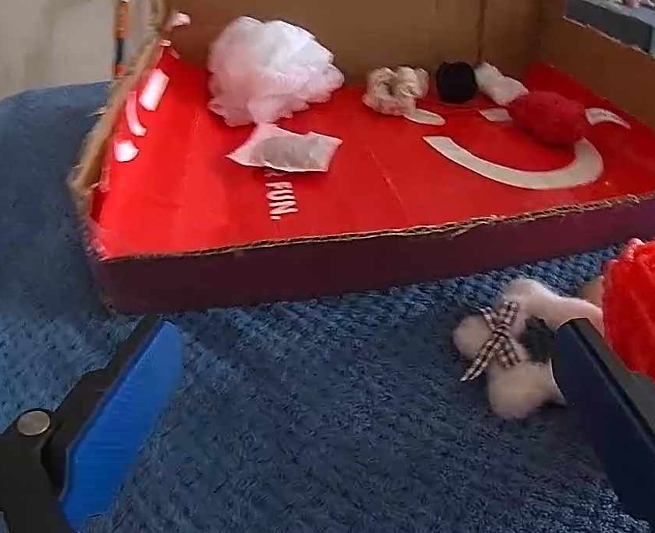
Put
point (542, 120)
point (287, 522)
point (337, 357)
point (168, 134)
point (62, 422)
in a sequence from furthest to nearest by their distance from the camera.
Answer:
point (542, 120) → point (168, 134) → point (337, 357) → point (287, 522) → point (62, 422)

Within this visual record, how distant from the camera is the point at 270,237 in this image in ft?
0.755

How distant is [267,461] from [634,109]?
0.348 meters

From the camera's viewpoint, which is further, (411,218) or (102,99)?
(102,99)

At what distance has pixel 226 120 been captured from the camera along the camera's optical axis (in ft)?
1.065

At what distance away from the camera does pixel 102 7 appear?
1124mm

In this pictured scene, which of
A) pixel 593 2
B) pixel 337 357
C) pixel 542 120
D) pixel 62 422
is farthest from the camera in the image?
pixel 593 2

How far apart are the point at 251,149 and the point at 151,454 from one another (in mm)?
195

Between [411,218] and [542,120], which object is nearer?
[411,218]

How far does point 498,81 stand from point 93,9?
1.258 meters

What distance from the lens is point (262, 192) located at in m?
0.264

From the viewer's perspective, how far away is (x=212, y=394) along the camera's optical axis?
16.6cm

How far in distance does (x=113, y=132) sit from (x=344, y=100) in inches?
8.55

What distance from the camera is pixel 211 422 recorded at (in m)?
0.157

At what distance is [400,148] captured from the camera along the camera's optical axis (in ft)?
0.995

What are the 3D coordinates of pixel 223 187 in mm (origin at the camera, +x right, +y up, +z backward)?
(-59, 43, -261)

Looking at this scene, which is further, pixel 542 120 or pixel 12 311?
pixel 542 120

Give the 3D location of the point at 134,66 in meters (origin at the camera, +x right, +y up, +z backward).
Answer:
(-0.116, 0.113, -0.249)

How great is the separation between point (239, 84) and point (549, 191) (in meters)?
0.216

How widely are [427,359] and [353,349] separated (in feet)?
0.094

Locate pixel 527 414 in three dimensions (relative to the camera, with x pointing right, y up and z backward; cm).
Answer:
(7.0, -5.6, -15.7)

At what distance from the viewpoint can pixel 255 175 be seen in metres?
0.278

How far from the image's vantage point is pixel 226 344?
0.184 meters
